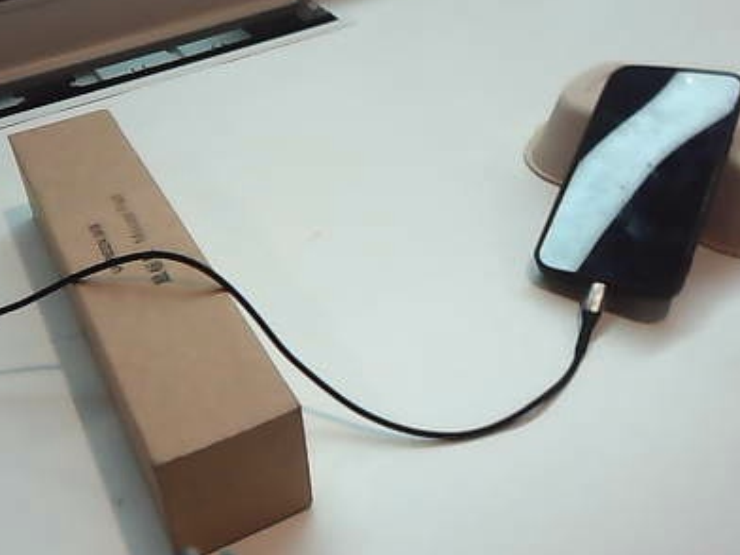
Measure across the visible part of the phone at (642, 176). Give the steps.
Actual size ≈ 7.9 cm
Edges: (577, 155), (709, 199)
Size in pixels = √((709 − 577)² + (199 − 155)²) = 139 px
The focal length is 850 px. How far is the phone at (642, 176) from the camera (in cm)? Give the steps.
Distance from the camera = focal length × actual size ÷ size in pixels = 850 × 7.9 ÷ 139 = 48.3 cm
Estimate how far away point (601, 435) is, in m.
0.422
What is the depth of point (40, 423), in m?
0.444
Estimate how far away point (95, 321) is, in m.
0.407
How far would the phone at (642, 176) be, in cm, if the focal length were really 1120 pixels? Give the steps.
Distance from the camera = focal length × actual size ÷ size in pixels = 1120 × 7.9 ÷ 139 = 63.7 cm
